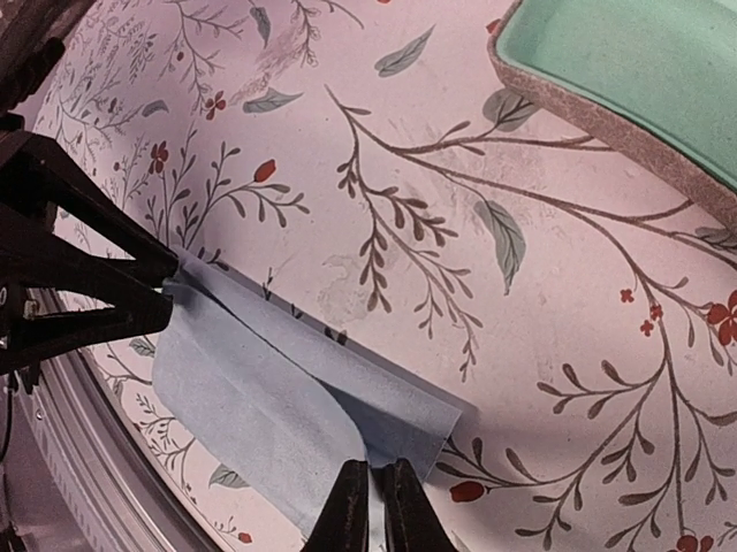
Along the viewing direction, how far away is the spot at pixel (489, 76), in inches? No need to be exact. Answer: The camera is 4 inches from the spot at pixel (489, 76).
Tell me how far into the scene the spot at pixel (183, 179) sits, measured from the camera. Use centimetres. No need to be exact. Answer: It's roughly 17 centimetres from the lens.
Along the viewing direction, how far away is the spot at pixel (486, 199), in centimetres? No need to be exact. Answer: Somewhere near 11 centimetres.
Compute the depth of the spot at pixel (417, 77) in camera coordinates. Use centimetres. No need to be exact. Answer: The depth is 12 centimetres.
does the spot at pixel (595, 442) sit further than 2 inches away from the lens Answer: Yes.
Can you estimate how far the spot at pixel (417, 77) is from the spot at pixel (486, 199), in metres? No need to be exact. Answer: 0.05 metres or so.
